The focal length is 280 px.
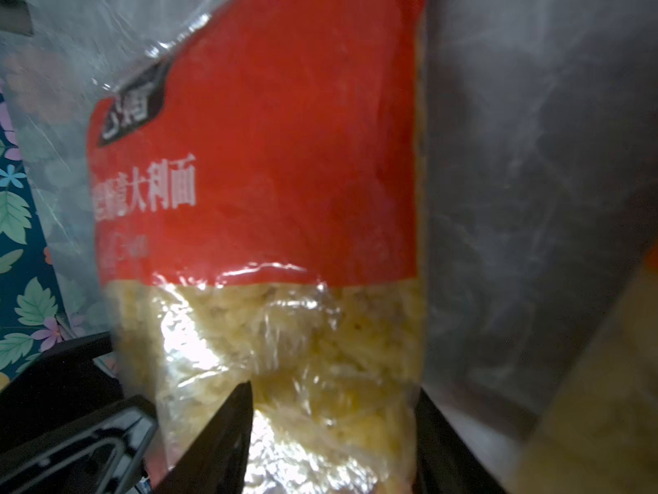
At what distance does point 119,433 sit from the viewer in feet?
0.35

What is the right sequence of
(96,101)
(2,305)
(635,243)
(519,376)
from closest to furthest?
(635,243) → (519,376) → (96,101) → (2,305)

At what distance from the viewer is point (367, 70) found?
64 millimetres

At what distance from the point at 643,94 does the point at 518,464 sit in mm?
103

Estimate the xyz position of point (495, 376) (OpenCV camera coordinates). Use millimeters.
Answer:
(53, 38, 90)

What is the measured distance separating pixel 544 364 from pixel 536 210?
0.139 ft

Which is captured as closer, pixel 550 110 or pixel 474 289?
pixel 550 110

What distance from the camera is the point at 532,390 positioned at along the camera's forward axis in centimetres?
8.5

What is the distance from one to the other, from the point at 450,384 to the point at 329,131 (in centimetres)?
9.0

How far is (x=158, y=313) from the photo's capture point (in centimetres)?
9.7

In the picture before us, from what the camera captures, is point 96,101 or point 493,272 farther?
point 96,101

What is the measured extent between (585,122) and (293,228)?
0.07 metres

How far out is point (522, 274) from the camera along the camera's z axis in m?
0.08

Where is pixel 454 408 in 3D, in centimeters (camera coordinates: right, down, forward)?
(4.5, 5.4, 10.1)

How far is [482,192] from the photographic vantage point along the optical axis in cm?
7.8

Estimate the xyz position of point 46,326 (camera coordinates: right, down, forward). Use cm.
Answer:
(-49.7, 12.9, 47.9)

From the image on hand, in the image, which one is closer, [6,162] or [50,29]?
[50,29]

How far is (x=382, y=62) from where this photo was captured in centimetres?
6.5

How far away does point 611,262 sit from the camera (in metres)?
0.07

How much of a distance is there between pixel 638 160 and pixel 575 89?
2.0 cm

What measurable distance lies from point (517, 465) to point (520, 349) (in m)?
0.04

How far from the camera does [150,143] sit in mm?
89

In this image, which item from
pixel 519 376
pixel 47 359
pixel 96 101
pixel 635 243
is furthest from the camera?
pixel 96 101
